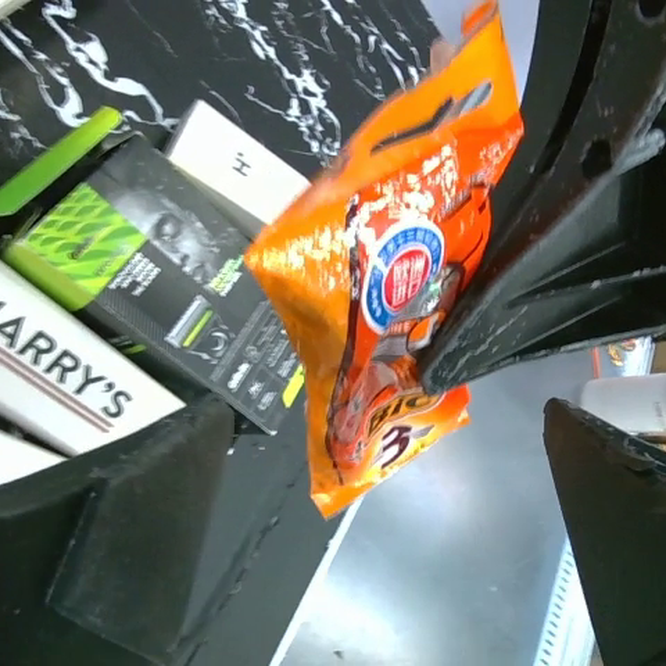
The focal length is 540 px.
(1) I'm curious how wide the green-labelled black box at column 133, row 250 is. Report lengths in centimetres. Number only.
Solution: 10.5
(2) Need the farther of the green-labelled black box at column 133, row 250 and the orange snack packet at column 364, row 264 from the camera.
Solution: green-labelled black box
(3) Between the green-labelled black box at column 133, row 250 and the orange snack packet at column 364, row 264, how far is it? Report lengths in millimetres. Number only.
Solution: 251
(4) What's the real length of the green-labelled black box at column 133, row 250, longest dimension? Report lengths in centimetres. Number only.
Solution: 20.0
